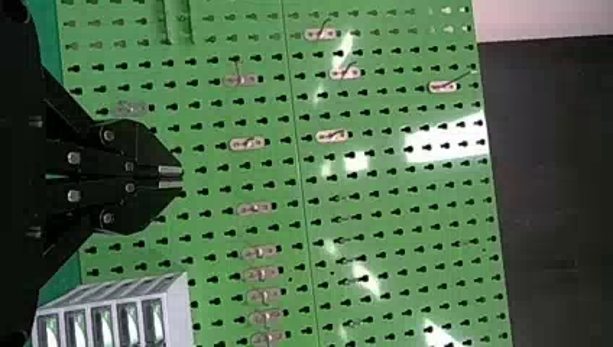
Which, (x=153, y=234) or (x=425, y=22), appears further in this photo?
(x=425, y=22)

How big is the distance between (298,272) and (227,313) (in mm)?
182

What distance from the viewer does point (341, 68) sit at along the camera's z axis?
752 mm

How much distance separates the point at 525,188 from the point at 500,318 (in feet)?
1.190

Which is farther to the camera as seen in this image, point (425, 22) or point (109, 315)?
point (425, 22)

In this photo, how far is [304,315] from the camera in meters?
0.721

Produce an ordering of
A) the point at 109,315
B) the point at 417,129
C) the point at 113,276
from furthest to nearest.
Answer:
the point at 417,129, the point at 113,276, the point at 109,315

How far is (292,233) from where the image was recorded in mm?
724

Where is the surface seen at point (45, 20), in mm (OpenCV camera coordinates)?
(-550, -328, 656)

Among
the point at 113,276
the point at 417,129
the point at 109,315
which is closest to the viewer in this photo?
the point at 109,315

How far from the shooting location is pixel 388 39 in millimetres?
771

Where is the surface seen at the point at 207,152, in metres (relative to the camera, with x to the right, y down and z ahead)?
(-0.221, -0.052, 0.706)

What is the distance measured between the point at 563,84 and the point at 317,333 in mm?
972

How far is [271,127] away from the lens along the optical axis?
72.6 cm

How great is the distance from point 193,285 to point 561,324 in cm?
101.9

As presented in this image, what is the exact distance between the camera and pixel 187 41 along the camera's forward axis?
0.713 metres

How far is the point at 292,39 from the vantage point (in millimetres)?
742

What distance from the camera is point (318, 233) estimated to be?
0.732m

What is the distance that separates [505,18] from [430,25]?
268 mm

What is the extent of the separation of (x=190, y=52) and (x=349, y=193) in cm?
49.1

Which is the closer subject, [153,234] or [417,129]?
[153,234]

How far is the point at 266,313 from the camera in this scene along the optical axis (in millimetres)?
710

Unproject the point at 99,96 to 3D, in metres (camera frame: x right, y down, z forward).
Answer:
(-0.454, -0.175, 0.681)
